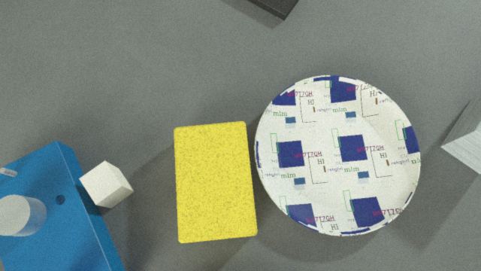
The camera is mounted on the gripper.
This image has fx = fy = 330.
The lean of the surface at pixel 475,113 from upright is 0 degrees.
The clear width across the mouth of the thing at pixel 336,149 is 15.3 cm.
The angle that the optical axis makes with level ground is 73 degrees.
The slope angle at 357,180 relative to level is 0 degrees.
